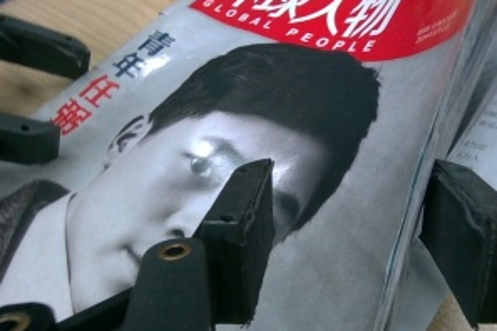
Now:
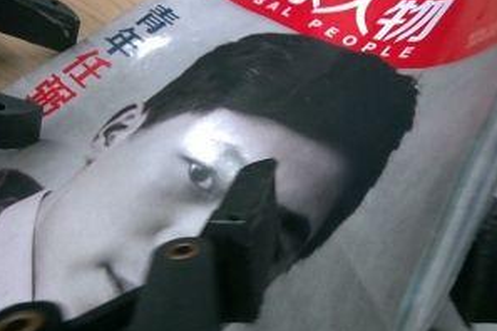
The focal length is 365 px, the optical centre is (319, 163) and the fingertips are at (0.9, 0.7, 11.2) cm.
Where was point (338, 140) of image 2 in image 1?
[317, 129]
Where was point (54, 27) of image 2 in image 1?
[68, 59]
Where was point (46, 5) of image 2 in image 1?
[61, 42]
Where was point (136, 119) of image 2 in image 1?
[143, 127]
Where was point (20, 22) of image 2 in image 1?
[41, 57]
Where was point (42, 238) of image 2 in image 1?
[73, 231]
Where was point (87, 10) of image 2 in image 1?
[104, 41]
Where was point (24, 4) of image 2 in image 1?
[44, 42]
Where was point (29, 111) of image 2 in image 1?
[49, 130]
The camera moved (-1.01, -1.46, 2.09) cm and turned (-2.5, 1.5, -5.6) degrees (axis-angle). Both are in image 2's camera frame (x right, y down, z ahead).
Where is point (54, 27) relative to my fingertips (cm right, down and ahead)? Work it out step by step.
Match in image 1: (68, 59)
Lens distortion: small
Corrected for the turn = (68, 59) rotated by (2.5, -1.5, 5.6) degrees = (62, 14)
Shift in y = 14 - 27 = -13 px
Pixels from centre = 14 - 163 = -149 px
Depth = (focal length × move down - pixels from centre × move ahead) / shift = (365 × (-1.46) - (-149) × 2.09) / (-13) = (-532.9 - (-311.41)) / (-13) = -221.49 / (-13) = 17.0 cm
Right of the camera = (x - centre x) × depth / focal length = (54 - 319) × 17.0 / 365 = -12.3 cm
Down from the camera = (y - centre y) × depth / focal length = (27 - 163) × 17.0 / 365 = -6.3 cm
From the fingertips = (right, down, depth) - fingertips = (-12.3, -6.3, 17.0) - (0.9, 0.7, 11.2) = (-13.2, -7.0, 5.8) cm
If I closed now, would that point be between the fingertips? no
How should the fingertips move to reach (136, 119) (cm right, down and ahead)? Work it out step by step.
Match in image 1: (143, 127)
Lens distortion: small
Corrected for the turn = (143, 127) rotated by (2.5, -1.5, 5.6) degrees = (135, 92)
Shift in y = 92 - 119 = -27 px
Pixels from centre = 92 - 163 = -71 px
Depth = (focal length × move down - pixels from centre × move ahead) / shift = (365 × (-1.46) - (-71) × 2.09) / (-27) = (-532.9 - (-148.39)) / (-27) = -384.51 / (-27) = 14.2 cm
Right of the camera = (x - centre x) × depth / focal length = (136 - 319) × 14.2 / 365 = -7.1 cm
Down from the camera = (y - centre y) × depth / focal length = (119 - 163) × 14.2 / 365 = -1.7 cm
From the fingertips = (right, down, depth) - fingertips = (-7.1, -1.7, 14.2) - (0.9, 0.7, 11.2) = (-8.0, -2.4, 3.0) cm
If I closed now, would that point be between the fingertips? no
